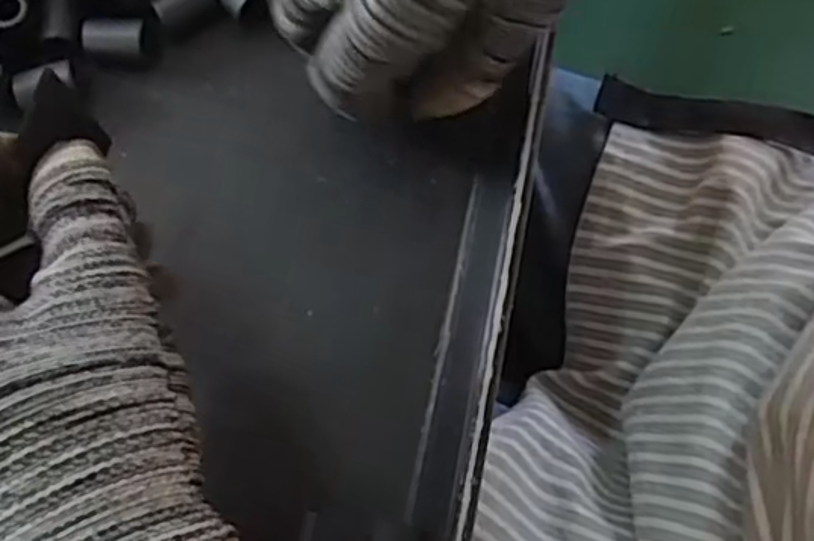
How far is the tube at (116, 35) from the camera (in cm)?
29.4
